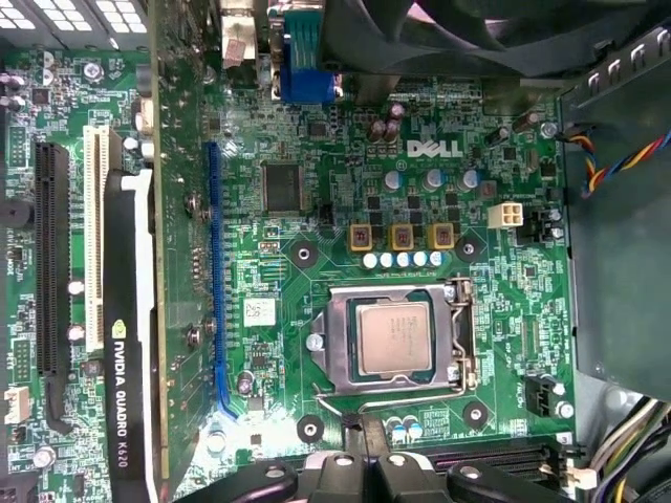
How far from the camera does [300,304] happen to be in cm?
17.9

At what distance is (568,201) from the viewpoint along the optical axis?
0.20 m

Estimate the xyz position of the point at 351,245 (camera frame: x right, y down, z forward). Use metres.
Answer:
(0.007, -0.005, 0.176)

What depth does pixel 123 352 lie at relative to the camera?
103mm

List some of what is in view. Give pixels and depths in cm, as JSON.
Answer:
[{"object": "cpu", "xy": [394, 339], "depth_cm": 17.8}, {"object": "graphics card", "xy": [132, 347], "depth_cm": 10.3}]

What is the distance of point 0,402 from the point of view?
160mm

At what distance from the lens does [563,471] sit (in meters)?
0.18

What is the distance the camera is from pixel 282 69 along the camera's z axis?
0.577 feet

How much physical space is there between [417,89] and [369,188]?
52 millimetres

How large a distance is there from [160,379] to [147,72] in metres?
0.08

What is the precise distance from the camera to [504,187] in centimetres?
19.4

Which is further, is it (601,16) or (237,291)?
(237,291)

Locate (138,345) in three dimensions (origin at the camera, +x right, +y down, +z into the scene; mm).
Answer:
(-49, 22, 103)

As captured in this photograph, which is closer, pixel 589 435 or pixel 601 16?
pixel 601 16

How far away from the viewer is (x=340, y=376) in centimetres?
17.7

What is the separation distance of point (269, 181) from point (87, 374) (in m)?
0.11

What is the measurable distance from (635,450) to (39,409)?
0.25 metres

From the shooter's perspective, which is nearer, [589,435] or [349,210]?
[349,210]
